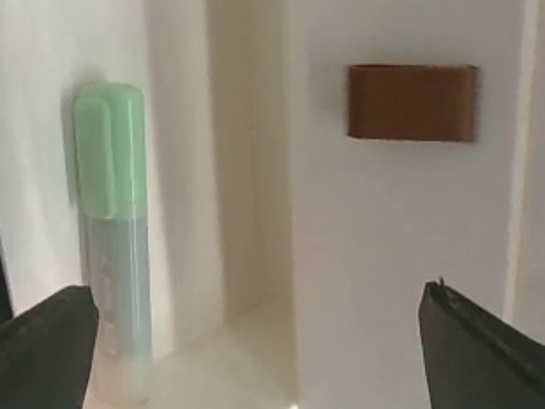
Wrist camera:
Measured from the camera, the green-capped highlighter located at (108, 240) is 25.0 centimeters away.
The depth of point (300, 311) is 25.5 centimeters.
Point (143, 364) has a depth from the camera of 27.0 centimeters.
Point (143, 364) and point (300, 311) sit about 6.7 centimeters from each other.
